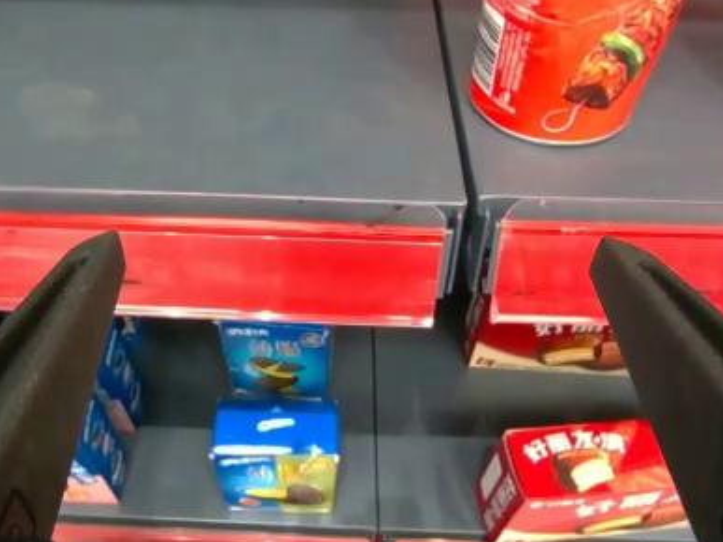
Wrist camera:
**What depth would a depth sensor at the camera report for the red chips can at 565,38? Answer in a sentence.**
The image puts the red chips can at 565,38 at a depth of 21.3 cm.

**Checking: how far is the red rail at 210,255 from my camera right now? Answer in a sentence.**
Relative to the camera, the red rail at 210,255 sits at a depth of 21.9 cm.

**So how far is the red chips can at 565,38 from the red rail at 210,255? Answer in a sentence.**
The red chips can at 565,38 and the red rail at 210,255 sit about 14.5 cm from each other.

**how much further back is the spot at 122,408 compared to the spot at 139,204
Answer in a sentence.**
Along the depth axis, the spot at 122,408 lies beyond the spot at 139,204 by 30.7 cm.

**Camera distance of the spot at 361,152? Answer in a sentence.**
From the lens, the spot at 361,152 is about 23.8 cm away.

